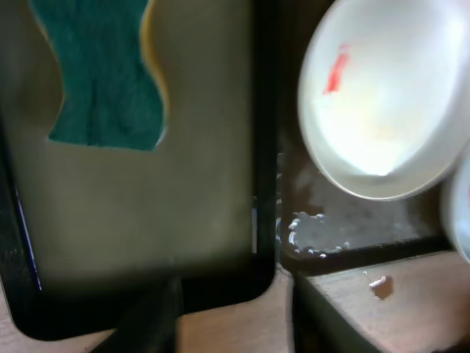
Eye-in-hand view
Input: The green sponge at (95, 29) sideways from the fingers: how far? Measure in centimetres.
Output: 8.2 cm left
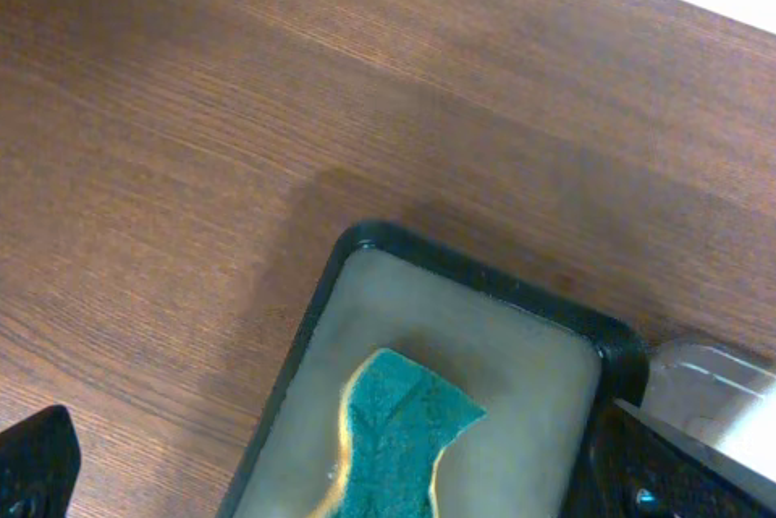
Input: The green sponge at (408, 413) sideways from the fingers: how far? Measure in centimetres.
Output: 3.8 cm right
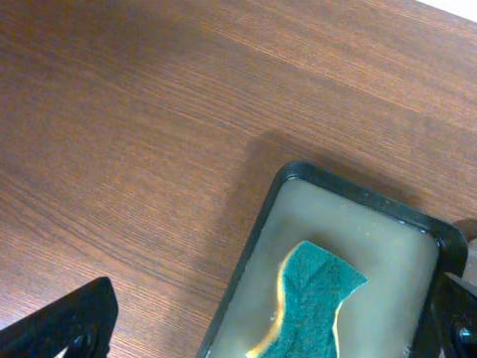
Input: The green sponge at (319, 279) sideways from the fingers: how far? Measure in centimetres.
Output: 3.8 cm right
